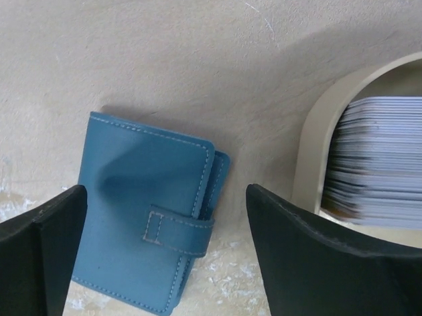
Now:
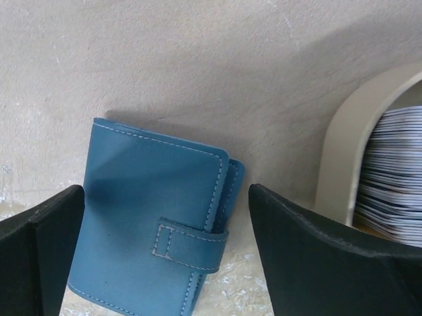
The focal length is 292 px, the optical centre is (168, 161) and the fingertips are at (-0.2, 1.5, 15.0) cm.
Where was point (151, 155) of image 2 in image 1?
[144, 146]
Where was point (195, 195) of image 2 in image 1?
[184, 184]
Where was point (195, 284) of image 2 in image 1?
[183, 269]
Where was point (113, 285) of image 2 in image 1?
[106, 269]
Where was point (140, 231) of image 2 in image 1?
[132, 218]
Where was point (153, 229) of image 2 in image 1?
[144, 215]
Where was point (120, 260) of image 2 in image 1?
[113, 245]
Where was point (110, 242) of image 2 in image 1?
[104, 228]
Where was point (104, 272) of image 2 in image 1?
[97, 257]
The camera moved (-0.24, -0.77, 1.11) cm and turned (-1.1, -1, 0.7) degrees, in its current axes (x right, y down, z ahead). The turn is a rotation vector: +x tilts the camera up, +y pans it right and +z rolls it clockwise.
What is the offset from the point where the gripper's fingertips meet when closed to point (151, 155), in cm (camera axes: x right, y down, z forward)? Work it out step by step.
Same point in image 1: (144, 146)
Lens distortion: small
With the camera's turn undone = (144, 146) rotated by (1.1, 1, -0.7) degrees = (149, 141)
Parallax in y = 141 − 155 = -14 px
Pixels from centre = 141 − 161 = -20 px
Depth = (focal length × move down − pixels from centre × move ahead) ÷ parallax = (292 × (-0.77) − (-20) × 1.11) ÷ (-14) = (-224.84 − (-22.2)) ÷ (-14) = -202.64 ÷ (-14) = 14.5 cm
Right of the camera = (x − centre x) × depth ÷ focal length = (151 − 168) × 14.5 ÷ 292 = -0.8 cm
Down from the camera = (y − centre y) × depth ÷ focal length = (155 − 161) × 14.5 ÷ 292 = -0.3 cm
From the fingertips = (right, down, depth) − fingertips = (-0.8, -0.3, 14.5) − (-0.2, 1.5, 15.0) = (-0.6, -1.8, -0.5) cm
Between the fingers? maybe
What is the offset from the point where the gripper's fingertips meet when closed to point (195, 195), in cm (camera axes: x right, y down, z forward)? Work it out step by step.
Same point in image 1: (184, 184)
Lens distortion: small
With the camera's turn undone = (184, 184) rotated by (1.1, 1, -0.7) degrees = (189, 178)
Parallax in y = 178 − 195 = -17 px
Pixels from centre = 178 − 161 = 17 px
Depth = (focal length × move down − pixels from centre × move ahead) ÷ parallax = (292 × (-0.77) − 17 × 1.11) ÷ (-17) = (-224.84 − 18.87) ÷ (-17) = -243.71 ÷ (-17) = 14.3 cm
Right of the camera = (x − centre x) × depth ÷ focal length = (195 − 168) × 14.3 ÷ 292 = 1.3 cm
Down from the camera = (y − centre y) × depth ÷ focal length = (195 − 161) × 14.3 ÷ 292 = 1.7 cm
From the fingertips = (right, down, depth) − fingertips = (1.3, 1.7, 14.3) − (-0.2, 1.5, 15.0) = (1.5, 0.2, -0.7) cm
Between the fingers? yes
